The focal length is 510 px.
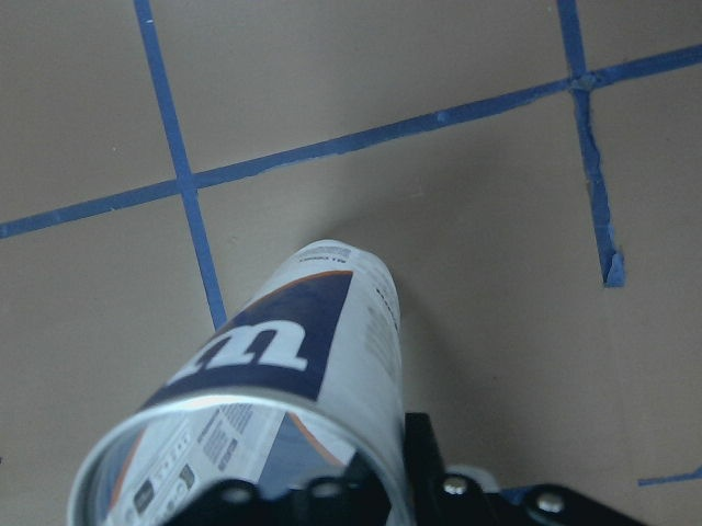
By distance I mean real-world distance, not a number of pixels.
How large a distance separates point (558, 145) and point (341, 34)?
0.143 meters

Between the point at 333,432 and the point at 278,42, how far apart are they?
25.9cm

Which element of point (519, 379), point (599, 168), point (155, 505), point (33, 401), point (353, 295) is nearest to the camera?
point (155, 505)

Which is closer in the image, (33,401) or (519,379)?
(519,379)

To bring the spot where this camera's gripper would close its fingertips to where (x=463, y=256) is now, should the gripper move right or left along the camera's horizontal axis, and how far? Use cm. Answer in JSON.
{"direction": "right", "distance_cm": 5.3}

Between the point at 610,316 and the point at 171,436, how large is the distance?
0.826 feet

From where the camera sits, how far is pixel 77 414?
361 millimetres

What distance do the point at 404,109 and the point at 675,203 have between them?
163mm

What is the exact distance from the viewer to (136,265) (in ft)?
1.114

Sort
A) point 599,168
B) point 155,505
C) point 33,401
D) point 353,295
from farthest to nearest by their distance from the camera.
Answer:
1. point 33,401
2. point 599,168
3. point 353,295
4. point 155,505

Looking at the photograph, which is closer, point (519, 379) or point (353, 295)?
point (353, 295)

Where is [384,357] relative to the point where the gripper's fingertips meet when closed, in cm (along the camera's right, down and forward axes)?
(-0.2, -2.6, 0.9)

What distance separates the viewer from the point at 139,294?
34.2 centimetres

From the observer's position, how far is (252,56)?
1.018ft

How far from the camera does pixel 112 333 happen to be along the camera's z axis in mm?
349

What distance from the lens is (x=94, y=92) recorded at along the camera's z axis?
1.076 feet

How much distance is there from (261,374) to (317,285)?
0.243 ft

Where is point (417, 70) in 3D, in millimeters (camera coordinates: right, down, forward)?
(36, -112, 297)

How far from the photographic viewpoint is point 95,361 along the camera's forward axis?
35.3 cm

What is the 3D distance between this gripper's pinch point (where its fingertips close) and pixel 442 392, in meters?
0.167

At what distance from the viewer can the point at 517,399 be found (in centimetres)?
31.4

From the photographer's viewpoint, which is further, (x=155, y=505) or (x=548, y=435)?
(x=548, y=435)

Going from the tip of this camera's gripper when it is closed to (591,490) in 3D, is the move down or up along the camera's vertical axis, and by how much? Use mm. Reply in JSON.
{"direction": "down", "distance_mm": 84}

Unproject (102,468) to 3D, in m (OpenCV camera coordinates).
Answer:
(-0.071, 0.058, 0.142)

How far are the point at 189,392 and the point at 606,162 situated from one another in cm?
26.1

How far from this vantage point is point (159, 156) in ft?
1.073

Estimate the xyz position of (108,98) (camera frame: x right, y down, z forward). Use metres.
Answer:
(-0.160, -0.106, 0.327)
